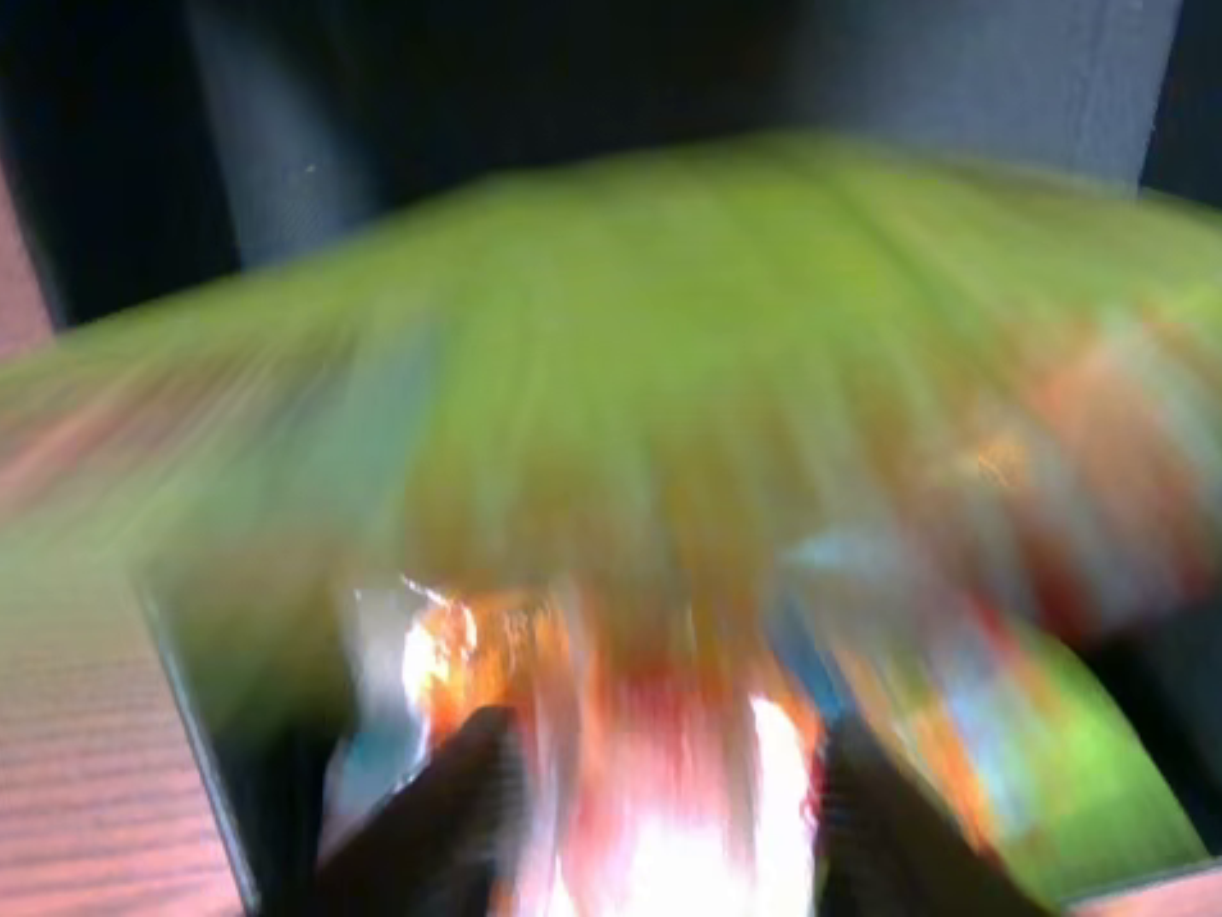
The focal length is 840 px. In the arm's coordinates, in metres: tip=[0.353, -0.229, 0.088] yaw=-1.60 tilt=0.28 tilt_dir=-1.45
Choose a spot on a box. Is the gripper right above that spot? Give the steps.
Box: at (221, 131)
Where the gripper would land: (543, 461)
Offset right in the image ≈ -0.051 m
Offset up in the image ≈ 0.063 m
Image right, in the arm's axes = (cos(yaw), sin(yaw)) = (cos(-1.60), sin(-1.60)) = (-0.029, -1.000)
Image up, in the arm's axes = (-sin(yaw), cos(yaw)) = (1.000, -0.029)
Move = offset right × image right + offset up × image up = -0.051 × (-0.029, -1.000) + 0.063 × (1.000, -0.029) = (0.064, 0.049) m
New position = tip + move = (0.353, -0.229) + (0.064, 0.049) = (0.417, -0.180) m
Distance to move = √(0.064² + 0.049²) = 0.081 m
Lined up (within 0.02 m)? 0.081 ≥ 0.02, so no
